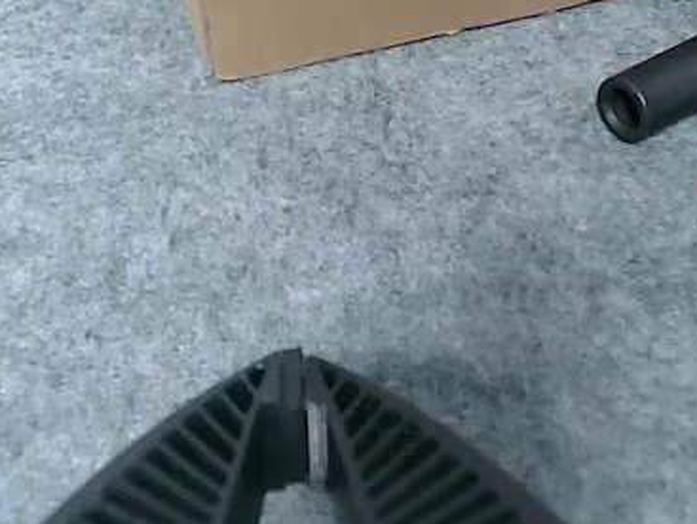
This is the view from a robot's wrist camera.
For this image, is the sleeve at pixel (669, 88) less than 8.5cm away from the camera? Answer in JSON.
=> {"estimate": false}
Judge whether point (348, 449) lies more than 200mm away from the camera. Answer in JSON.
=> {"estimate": false}
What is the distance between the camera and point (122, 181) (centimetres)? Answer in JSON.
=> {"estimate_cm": 20.5}
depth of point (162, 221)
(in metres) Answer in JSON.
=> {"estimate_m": 0.202}
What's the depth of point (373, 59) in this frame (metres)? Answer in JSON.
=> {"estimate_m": 0.223}
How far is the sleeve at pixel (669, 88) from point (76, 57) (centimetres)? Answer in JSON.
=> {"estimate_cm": 14.9}
